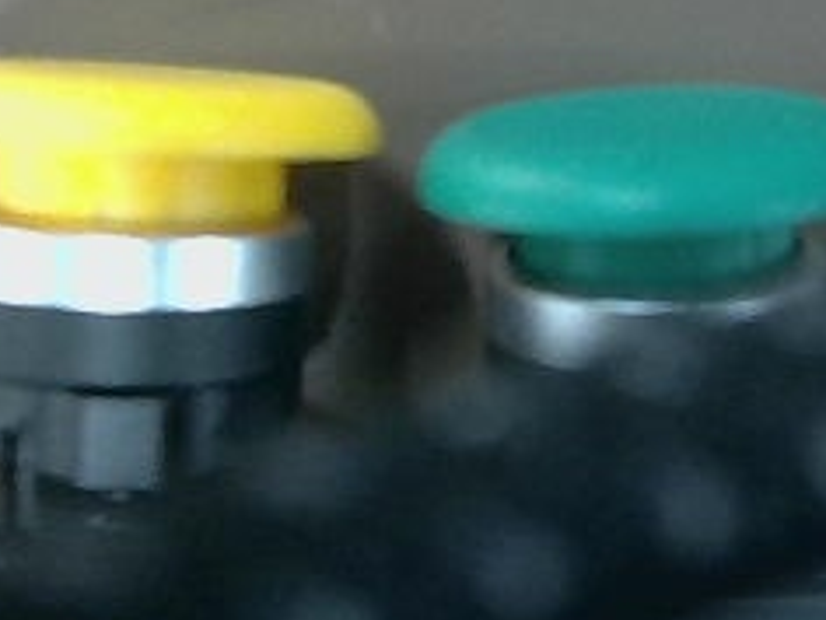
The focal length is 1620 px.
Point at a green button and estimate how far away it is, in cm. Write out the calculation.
Position in the image: (624, 190)
Edge pixels: (654, 89), (654, 295)
Size in the image = 295 - 89 = 206 px
Actual size ~ 1.8 cm
Distance = focal length * actual size / size in the image = 1620 * 1.8 / 206 = 14.2 cm
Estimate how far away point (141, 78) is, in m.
0.136
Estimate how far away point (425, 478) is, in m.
0.134
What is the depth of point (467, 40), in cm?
15.4
